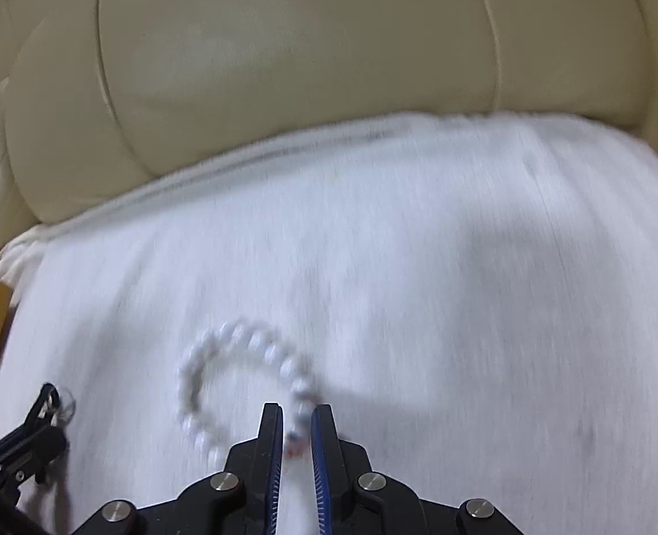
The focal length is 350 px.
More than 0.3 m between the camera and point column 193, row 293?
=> no
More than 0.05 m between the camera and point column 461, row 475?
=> yes
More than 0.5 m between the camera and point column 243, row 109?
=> no
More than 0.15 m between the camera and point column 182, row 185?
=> yes
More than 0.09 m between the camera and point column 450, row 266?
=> yes
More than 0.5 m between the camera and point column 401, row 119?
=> no
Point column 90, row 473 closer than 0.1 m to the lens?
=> no
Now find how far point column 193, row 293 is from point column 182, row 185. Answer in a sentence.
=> From point column 182, row 185 to point column 193, row 293 it is 0.114 m.
